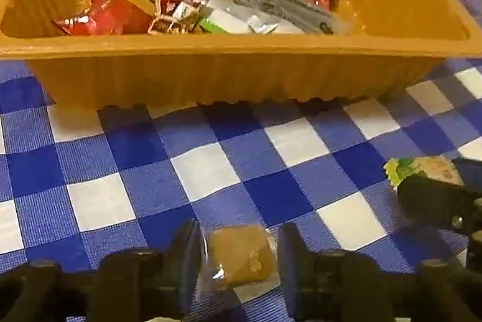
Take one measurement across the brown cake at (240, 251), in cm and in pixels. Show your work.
True size ≈ 2.1 cm
Opposite edges: (236, 225), (247, 284)
Size in the image = √((247 - 236)² + (284 - 225)²) = 60 px
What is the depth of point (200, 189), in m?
0.226
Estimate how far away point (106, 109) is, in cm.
25.2
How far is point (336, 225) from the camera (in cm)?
22.1
